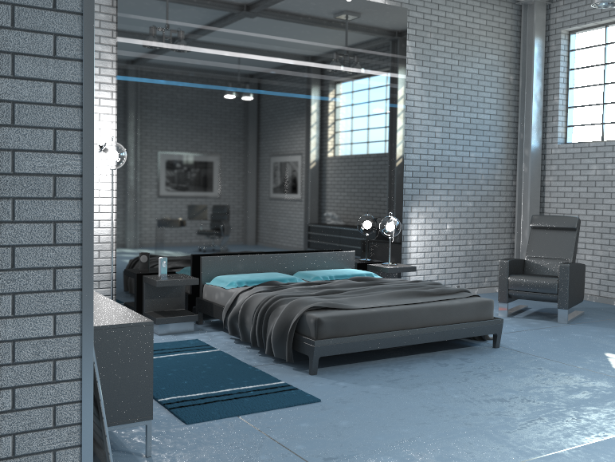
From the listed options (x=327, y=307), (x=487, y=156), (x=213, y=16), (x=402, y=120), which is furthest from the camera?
(x=487, y=156)

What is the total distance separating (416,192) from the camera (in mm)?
8696

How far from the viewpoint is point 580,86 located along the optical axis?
29.9ft

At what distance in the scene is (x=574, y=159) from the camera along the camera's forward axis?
9003 millimetres

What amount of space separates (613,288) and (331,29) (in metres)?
4.62

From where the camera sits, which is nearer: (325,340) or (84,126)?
(84,126)

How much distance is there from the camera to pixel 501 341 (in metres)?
6.35

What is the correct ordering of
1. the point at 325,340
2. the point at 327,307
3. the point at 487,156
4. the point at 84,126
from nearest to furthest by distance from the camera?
the point at 84,126
the point at 325,340
the point at 327,307
the point at 487,156

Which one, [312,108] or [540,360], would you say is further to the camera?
[312,108]

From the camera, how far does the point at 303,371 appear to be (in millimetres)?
5246

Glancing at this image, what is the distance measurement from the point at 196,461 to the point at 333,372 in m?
1.87

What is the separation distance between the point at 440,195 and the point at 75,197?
7078 mm

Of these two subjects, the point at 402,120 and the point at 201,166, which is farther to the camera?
the point at 402,120

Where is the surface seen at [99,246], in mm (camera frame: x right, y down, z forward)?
(-1970, 150, 6773)

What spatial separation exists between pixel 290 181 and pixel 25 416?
5.55 meters

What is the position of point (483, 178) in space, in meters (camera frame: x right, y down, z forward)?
(2.32, -0.70, 9.26)

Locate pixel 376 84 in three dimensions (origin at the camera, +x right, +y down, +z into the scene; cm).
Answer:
(80, -169, 811)

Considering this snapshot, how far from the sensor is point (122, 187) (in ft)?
22.0

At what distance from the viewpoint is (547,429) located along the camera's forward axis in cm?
400

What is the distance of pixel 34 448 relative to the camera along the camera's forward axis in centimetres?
223

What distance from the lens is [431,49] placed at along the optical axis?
869 centimetres

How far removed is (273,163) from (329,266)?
129 centimetres

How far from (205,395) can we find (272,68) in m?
3.97
